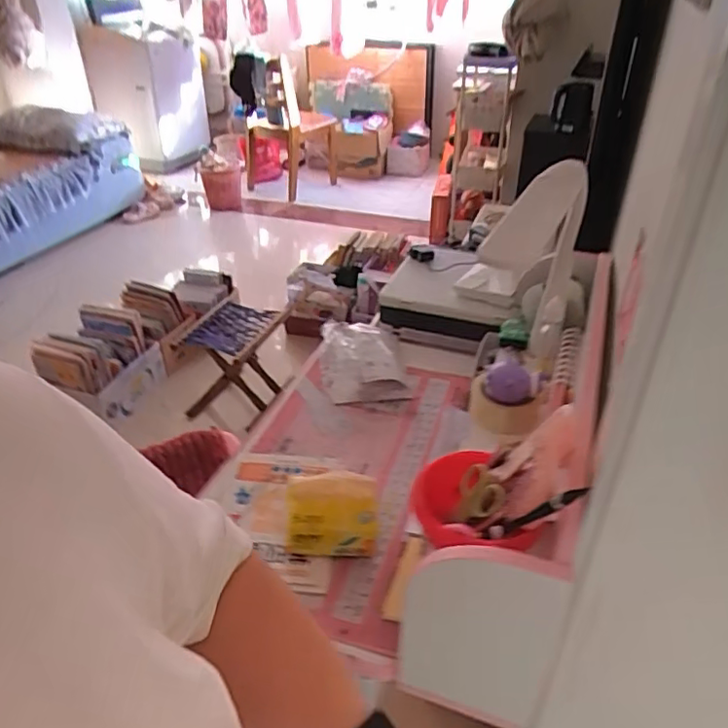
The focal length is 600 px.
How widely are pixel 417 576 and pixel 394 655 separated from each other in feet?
0.642

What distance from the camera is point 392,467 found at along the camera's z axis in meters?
1.019

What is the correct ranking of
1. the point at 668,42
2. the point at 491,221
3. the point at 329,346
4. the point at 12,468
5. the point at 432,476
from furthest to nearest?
the point at 491,221 > the point at 329,346 > the point at 668,42 > the point at 432,476 > the point at 12,468

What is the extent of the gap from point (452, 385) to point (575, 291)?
0.301 metres

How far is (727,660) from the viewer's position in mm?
730

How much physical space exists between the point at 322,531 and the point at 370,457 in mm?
266

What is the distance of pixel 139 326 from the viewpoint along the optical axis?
213.7cm

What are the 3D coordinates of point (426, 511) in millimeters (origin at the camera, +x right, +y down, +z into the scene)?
(65, 153, 629)

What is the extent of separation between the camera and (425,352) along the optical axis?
4.270 ft

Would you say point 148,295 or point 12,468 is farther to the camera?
point 148,295

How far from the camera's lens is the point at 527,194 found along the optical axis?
1101 mm

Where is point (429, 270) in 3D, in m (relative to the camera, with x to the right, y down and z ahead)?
(0.152, -0.218, 1.400)

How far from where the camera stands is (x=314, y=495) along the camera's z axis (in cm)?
81.4

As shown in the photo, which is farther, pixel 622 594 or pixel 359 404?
pixel 359 404

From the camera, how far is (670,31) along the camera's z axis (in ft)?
3.159

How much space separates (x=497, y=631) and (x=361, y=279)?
5.765 feet

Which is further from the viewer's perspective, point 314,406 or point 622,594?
point 314,406

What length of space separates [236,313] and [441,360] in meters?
1.002

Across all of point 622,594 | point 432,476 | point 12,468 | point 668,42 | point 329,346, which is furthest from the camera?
point 329,346

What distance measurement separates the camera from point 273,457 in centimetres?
100.9

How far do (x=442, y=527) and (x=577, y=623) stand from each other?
1.213 ft

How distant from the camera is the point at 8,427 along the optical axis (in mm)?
196

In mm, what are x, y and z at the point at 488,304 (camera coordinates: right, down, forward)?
(255, -123, 1242)
